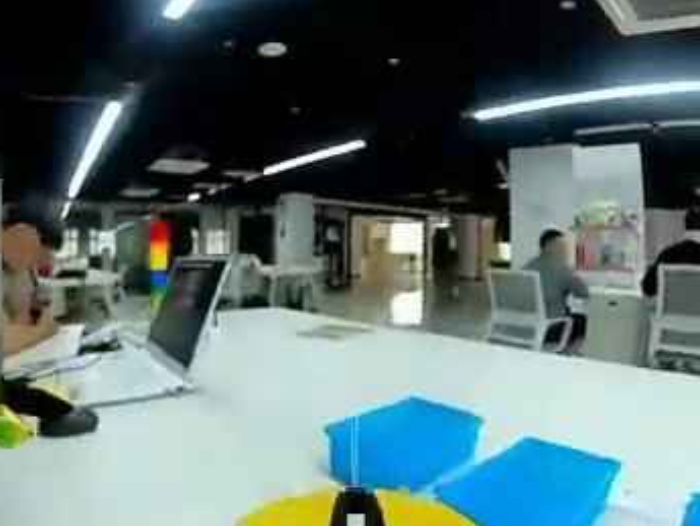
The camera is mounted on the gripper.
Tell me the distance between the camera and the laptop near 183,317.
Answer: Its depth is about 2.8 feet.
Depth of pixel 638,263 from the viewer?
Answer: Maybe 10.2 feet.
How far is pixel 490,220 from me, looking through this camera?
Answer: Somewhere near 15.5 feet.
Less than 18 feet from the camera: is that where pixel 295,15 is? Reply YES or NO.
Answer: YES
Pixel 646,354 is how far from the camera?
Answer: About 7.9 feet.
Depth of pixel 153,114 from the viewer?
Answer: Pixel 153,114 sits about 13.2 feet away.
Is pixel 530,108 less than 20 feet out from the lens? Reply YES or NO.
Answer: YES
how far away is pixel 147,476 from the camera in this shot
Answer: Pixel 147,476 sits about 1.4 feet away.
